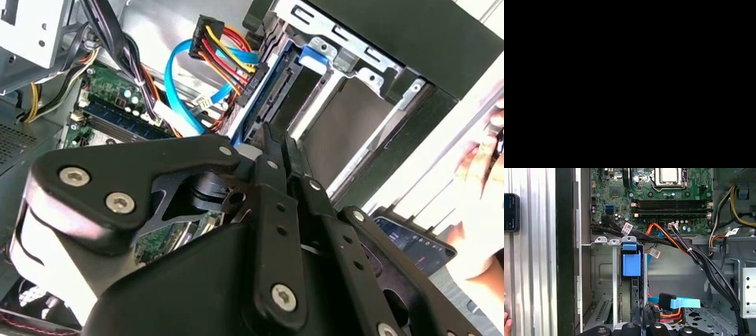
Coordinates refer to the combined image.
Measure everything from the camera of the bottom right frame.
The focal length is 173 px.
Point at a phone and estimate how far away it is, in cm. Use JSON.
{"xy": [504, 212], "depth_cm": 35.1}
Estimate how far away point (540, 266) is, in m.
0.36
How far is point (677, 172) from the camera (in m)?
0.34
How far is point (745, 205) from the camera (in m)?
0.36
